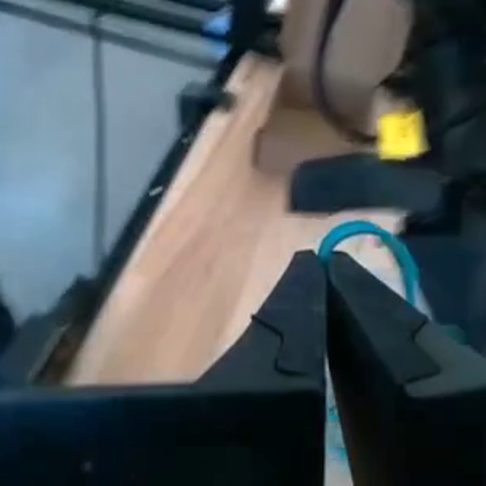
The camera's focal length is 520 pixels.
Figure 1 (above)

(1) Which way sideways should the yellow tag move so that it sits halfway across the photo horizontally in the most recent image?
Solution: left
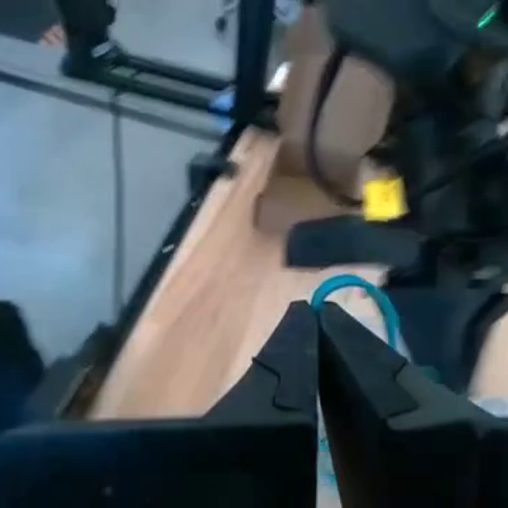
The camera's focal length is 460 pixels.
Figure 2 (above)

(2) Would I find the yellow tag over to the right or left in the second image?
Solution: right
